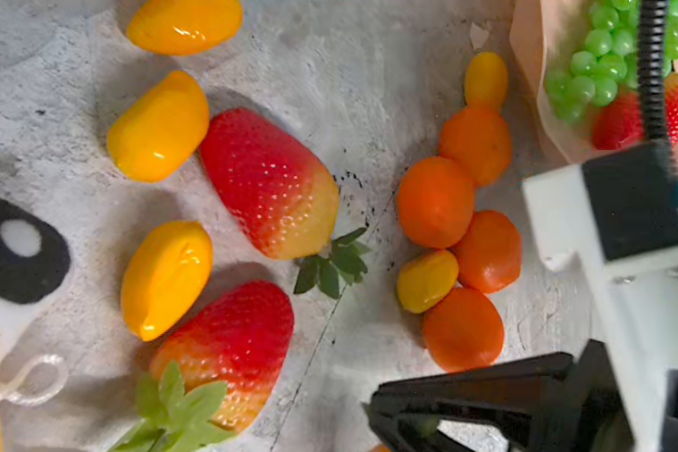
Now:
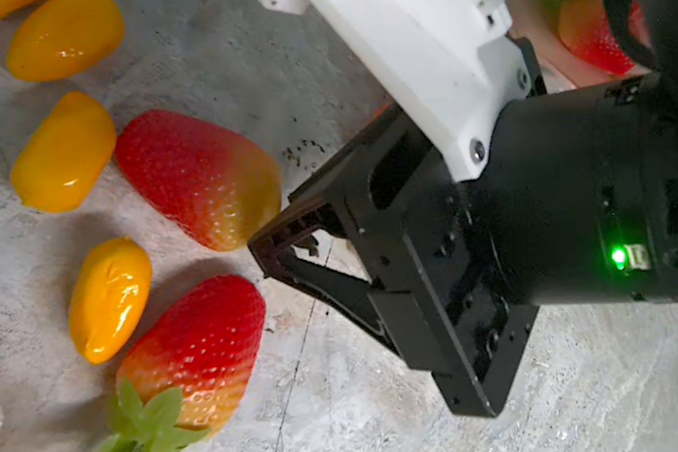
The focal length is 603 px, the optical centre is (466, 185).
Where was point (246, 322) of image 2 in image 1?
[282, 333]
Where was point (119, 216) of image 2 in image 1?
[181, 199]
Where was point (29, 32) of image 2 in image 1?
[165, 5]
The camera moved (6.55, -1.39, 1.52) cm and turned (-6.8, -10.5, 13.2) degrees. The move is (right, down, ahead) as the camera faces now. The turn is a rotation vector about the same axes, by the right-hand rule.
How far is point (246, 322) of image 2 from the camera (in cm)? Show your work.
Same point in image 1: (282, 333)
Lens distortion: small, but non-square pixels can throw off triangulation
Depth ≈ 22.4 cm
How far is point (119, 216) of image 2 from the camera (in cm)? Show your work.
Same point in image 1: (181, 199)
Lens distortion: small
Without the rotation = (181, 199) rotated by (6.8, 10.5, -13.2) degrees = (308, 178)
Parallax in x = 308 - 119 = 189 px
Pixels from centre = 308 - 466 = -158 px
Depth = (focal length · move right - pixels from centre · move ahead) / parallax = (603 · 6.55 - (-158) · 1.52) / 189 = (3949.65 - (-240.16)) / 189 = 4189.81 / 189 = 22.2 cm
